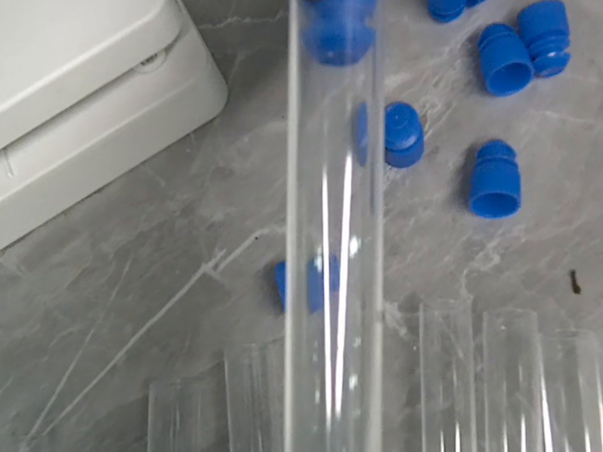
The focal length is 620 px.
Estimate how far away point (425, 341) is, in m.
0.19
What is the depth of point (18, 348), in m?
0.21
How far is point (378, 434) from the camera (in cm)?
18.0
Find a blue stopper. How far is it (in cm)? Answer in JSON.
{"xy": [493, 171], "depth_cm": 18.6}
